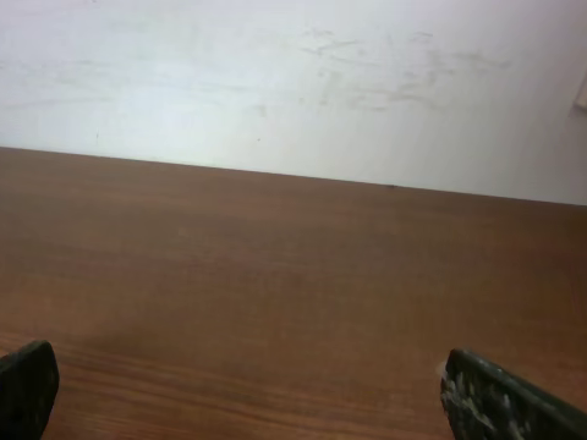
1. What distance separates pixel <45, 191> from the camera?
The z-distance from the camera to pixel <45, 191> is 20.0in.
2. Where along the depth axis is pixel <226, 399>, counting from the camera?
Pixel <226, 399> is at a depth of 10.8in.
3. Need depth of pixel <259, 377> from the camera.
The image puts pixel <259, 377> at a depth of 11.6in.
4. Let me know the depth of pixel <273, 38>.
Seen from the camera, pixel <273, 38> lies at a depth of 20.9in.
